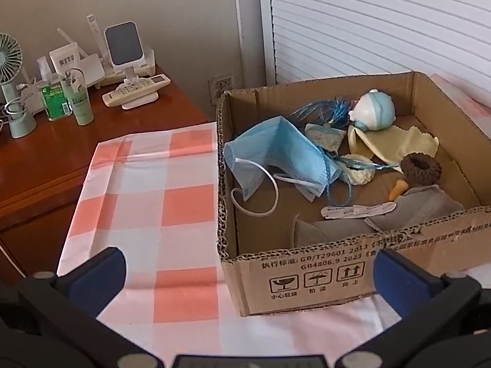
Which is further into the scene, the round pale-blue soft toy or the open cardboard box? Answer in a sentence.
That would be the round pale-blue soft toy.

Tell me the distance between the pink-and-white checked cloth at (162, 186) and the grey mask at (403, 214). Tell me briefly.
Close to 259 mm.

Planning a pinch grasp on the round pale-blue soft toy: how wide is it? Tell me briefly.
Approximately 55 mm.

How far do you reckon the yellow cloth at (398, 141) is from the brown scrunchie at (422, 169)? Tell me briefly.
87 mm

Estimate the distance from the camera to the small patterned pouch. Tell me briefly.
396 mm from the camera.

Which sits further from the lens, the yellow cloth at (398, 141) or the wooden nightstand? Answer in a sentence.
The wooden nightstand is further.

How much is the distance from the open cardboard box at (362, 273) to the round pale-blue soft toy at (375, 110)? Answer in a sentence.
It comes to 218 mm.

